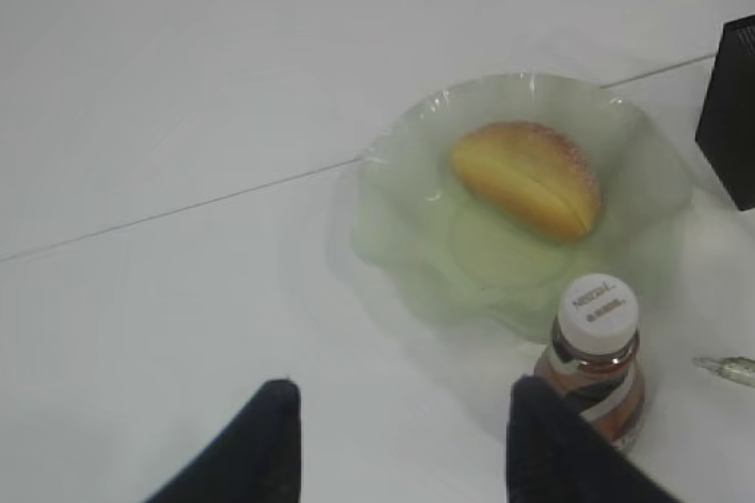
Question: How much jaw opening does the bread at pixel (527, 178) require? In millimeters, please. Roughly is fine.
Answer: 64 mm, roughly.

Question: Please tell me how long the bread at pixel (527, 178) is. In millimeters, please. Roughly is fine.
Answer: 107 mm or so.

Question: Which sits closer to the camera, the coffee bottle at pixel (594, 353) or the wavy green plate at pixel (403, 252), in this frame?
Answer: It looks like the coffee bottle is nearer.

